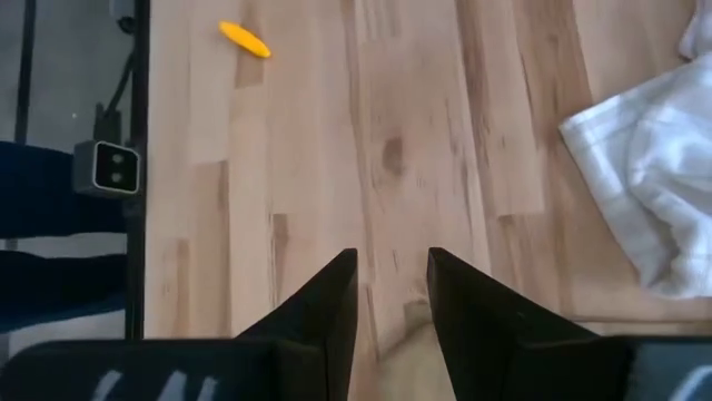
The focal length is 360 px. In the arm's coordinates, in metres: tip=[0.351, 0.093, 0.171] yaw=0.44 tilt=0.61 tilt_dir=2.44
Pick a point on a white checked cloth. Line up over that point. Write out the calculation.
White checked cloth: at (639, 138)
Where the gripper would land: (440, 266)
Error right in the picture ≈ 0.136 m
Error up in the picture ≈ 0.084 m
Picture right, in the arm's axes = (cos(yaw), sin(yaw)) = (cos(0.44), sin(0.44)) = (0.905, 0.426)
Picture up, in the arm's axes = (-sin(yaw), cos(yaw)) = (-0.426, 0.905)
Move = error right × picture right + error up × picture up = 0.136 × (0.905, 0.426) + 0.084 × (-0.426, 0.905) = (0.087, 0.134) m
New position = tip + move = (0.351, 0.093) + (0.087, 0.134) = (0.438, 0.227) m
Distance to move = √(0.087² + 0.134²) = 0.160 m
Lined up before moving (within 0.02 m)? 0.160 ≥ 0.02, so no
